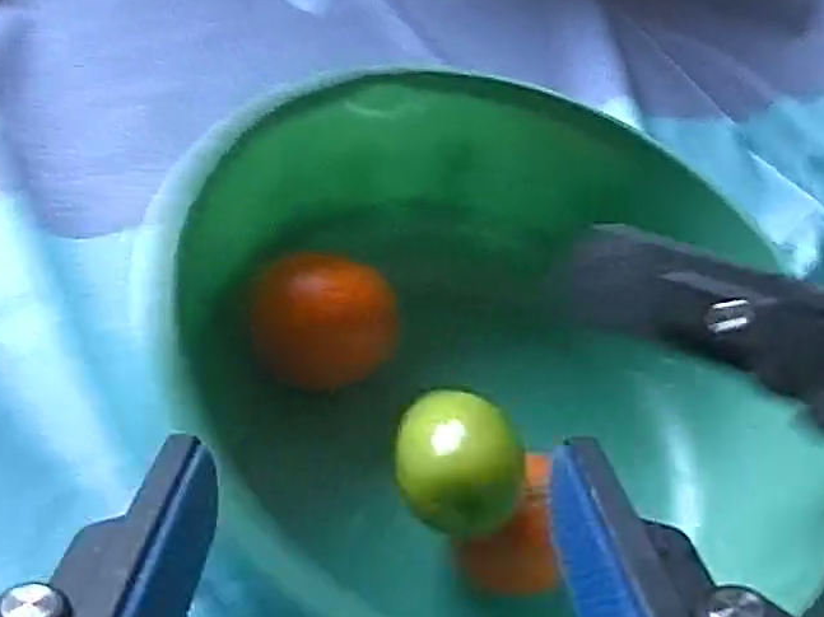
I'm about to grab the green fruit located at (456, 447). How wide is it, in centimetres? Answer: Just about 3.3 centimetres.
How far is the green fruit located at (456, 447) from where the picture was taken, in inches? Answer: Approximately 7.5 inches.
